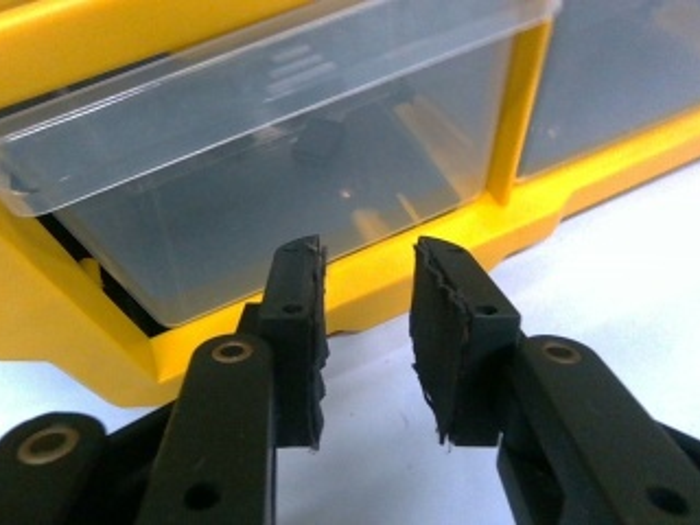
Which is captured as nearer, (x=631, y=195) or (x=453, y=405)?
(x=453, y=405)

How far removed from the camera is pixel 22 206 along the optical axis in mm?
78

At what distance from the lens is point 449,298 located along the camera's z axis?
8.4 cm

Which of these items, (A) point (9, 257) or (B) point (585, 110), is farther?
(B) point (585, 110)

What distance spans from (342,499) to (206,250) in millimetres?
79

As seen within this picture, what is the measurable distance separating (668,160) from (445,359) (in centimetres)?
14.1

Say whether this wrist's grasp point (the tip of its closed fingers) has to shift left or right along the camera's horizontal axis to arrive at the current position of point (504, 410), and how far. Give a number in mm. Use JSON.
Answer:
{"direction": "right", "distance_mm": 22}

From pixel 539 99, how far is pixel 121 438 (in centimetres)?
12.6

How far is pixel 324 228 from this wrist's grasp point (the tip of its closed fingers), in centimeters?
2.9

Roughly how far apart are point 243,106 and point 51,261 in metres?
0.05

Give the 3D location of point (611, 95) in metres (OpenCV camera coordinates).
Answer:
(0.077, -0.050, 0.144)

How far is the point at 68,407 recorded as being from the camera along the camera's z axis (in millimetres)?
156

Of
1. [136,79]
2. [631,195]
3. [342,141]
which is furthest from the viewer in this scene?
[631,195]

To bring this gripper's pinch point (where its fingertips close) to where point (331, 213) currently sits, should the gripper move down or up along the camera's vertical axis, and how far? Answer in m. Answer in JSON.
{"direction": "up", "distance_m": 0.021}

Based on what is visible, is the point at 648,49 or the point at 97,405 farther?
the point at 97,405

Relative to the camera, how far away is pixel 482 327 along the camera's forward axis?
76mm

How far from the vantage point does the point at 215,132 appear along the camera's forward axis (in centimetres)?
8.4

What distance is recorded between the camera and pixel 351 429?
0.14 m

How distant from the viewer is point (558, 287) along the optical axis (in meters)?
0.17

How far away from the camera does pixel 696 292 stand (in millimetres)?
161

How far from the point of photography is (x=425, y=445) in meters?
0.14

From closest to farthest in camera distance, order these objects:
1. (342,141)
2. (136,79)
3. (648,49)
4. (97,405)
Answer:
(136,79)
(342,141)
(648,49)
(97,405)

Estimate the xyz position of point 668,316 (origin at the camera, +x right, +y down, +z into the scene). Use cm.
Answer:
(10.2, 1.7, 15.7)

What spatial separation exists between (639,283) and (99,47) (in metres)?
0.17

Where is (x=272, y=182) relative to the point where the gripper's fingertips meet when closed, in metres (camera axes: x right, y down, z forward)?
(-0.022, -0.027, -0.001)

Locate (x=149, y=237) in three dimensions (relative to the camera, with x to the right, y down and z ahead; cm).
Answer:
(-4.7, -0.6, 11.0)
